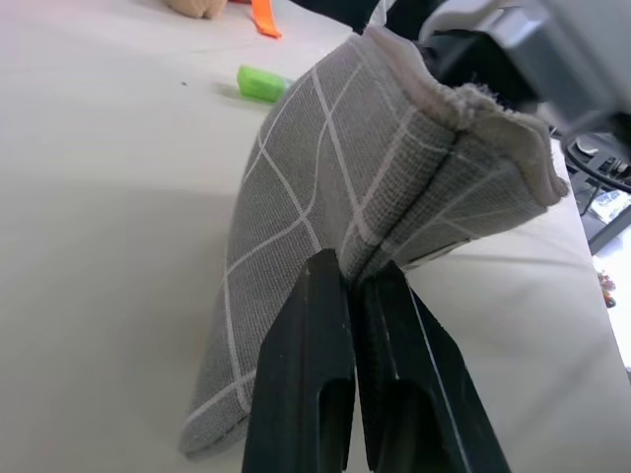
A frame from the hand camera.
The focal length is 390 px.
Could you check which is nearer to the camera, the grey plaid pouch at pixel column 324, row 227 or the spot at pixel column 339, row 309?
the spot at pixel column 339, row 309
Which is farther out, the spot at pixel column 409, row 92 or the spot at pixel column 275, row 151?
the spot at pixel column 275, row 151
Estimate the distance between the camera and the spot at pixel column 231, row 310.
11.9 centimetres
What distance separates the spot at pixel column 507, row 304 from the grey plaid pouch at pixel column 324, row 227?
17.0 centimetres
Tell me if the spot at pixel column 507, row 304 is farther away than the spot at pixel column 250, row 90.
no
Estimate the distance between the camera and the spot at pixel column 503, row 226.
7.9 centimetres
